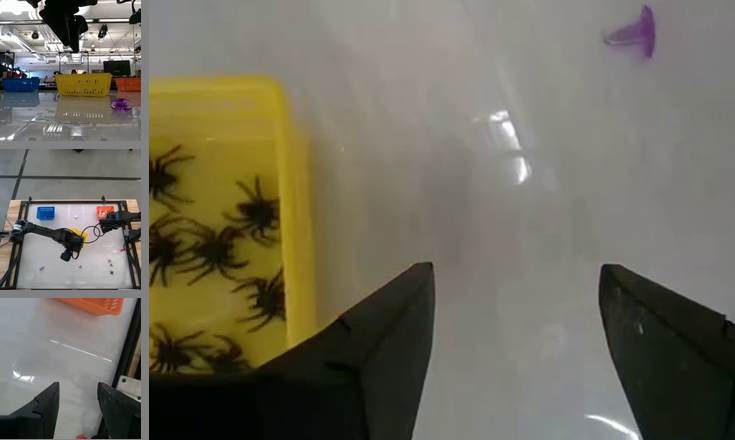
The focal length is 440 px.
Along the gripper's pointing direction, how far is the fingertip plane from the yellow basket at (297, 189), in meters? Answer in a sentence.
Depth-wise, along the approach, the yellow basket at (297, 189) lies in front of the fingers by 0.058 m.
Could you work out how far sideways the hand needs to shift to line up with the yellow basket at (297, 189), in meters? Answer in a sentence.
The arm's lateral step to align the jaws with the yellow basket at (297, 189) is 0.077 m to the left.
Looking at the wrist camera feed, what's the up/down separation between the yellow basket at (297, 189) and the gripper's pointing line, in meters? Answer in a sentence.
In the end effector frame, the vertical misalignment between the approach axis and the yellow basket at (297, 189) is 0.006 m up.
